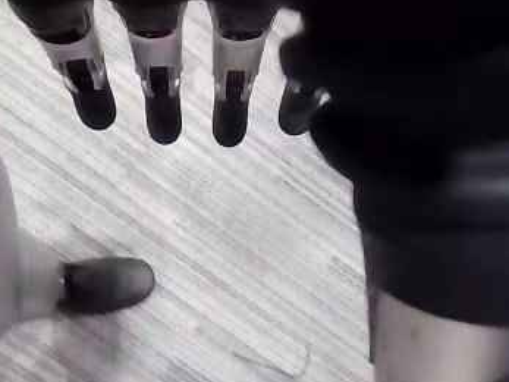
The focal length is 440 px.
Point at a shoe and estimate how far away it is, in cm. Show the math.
Position in the image: (106, 285)
Edge pixels: (65, 285), (154, 285)
Apparent size = 154 − 65 = 89 px
True size ≈ 10.8 cm
Distance = focal length × true size ÷ apparent size = 440 × 10.8 ÷ 89 = 53.4 cm
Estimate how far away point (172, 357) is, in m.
0.576
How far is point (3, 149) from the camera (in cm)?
58.6
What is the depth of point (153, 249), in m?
0.603
